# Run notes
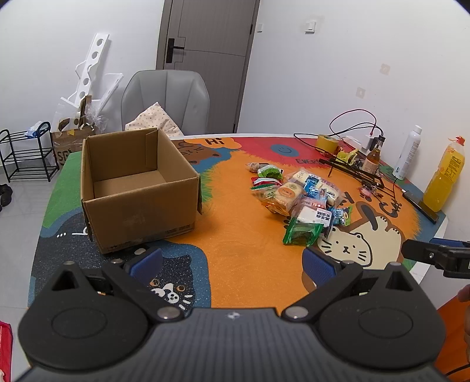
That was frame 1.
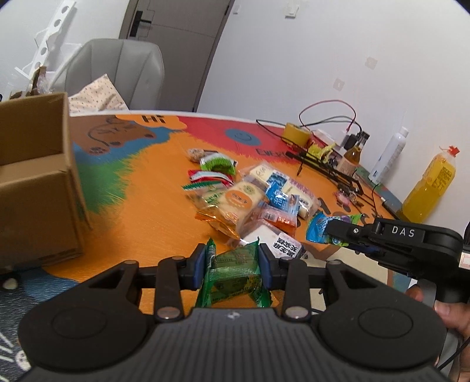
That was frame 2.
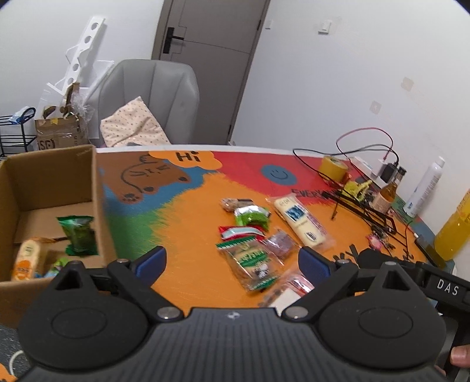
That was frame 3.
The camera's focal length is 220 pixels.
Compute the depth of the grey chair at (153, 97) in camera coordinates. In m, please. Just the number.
0.924

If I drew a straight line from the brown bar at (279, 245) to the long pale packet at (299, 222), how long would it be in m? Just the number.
0.080

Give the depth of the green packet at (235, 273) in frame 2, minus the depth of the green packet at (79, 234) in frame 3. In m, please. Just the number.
-0.095

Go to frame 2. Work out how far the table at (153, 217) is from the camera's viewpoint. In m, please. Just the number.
0.245

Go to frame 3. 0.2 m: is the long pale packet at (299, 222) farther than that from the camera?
yep

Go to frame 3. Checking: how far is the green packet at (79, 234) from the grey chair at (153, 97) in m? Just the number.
0.900

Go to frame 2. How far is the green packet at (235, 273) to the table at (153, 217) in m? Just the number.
0.158

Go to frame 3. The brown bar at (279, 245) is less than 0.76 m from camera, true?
yep

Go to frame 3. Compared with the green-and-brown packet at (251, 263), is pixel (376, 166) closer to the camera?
nope

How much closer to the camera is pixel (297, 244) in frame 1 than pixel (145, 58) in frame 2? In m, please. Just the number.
0.458

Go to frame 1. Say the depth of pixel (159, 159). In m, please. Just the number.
0.434

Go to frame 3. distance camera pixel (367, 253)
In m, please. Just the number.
0.179

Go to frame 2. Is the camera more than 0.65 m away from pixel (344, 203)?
nope

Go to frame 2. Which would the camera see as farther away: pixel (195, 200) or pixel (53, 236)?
pixel (195, 200)

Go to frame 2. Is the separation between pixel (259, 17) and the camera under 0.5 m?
nope

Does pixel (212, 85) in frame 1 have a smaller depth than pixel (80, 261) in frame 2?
nope

